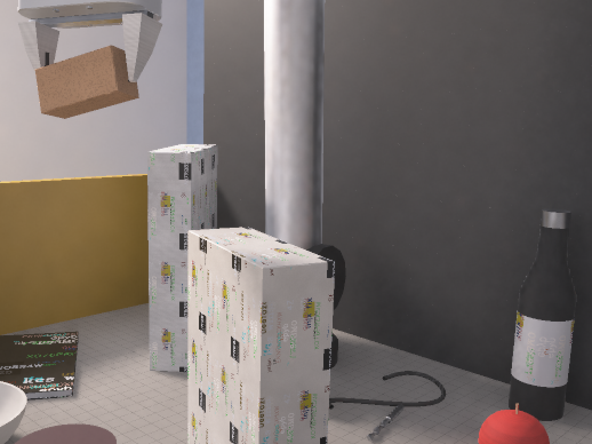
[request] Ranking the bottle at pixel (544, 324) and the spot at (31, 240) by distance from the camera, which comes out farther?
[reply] The spot at (31, 240)
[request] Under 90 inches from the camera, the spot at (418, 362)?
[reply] Yes
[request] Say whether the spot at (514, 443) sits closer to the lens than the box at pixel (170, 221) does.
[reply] Yes
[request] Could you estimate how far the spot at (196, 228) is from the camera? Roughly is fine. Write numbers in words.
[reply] Thirty-three inches
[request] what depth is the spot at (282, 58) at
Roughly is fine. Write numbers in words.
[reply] Thirty-one inches
